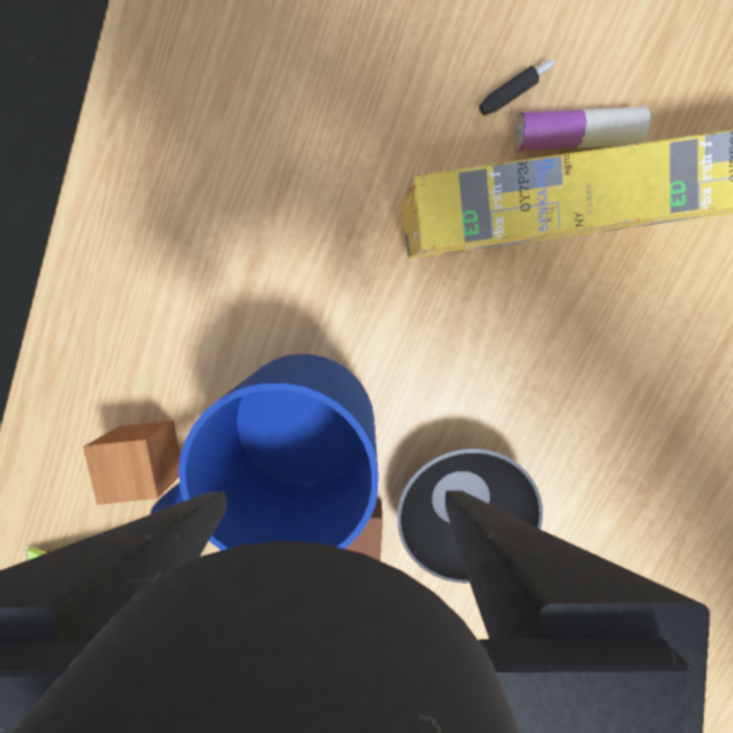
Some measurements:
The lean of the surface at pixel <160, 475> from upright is 1°.
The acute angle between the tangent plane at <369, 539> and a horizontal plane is 0°.
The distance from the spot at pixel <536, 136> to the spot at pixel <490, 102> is 3.1 cm.
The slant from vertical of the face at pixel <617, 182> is 90°.
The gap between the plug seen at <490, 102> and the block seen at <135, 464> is 25.4 cm.
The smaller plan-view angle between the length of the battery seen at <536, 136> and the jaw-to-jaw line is 2°.
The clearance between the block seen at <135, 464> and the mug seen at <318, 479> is 0.5 cm.
